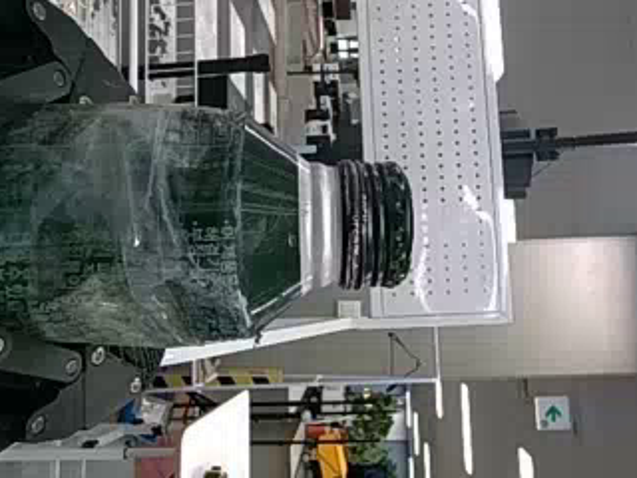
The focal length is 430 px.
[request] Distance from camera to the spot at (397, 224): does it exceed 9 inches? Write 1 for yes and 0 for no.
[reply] 0
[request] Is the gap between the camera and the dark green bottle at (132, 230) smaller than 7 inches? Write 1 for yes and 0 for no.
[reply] 1
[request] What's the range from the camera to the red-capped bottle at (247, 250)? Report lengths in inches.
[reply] I can't see the red-capped bottle here.
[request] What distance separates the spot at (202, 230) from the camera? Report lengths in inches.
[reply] Estimated at 3.6 inches.
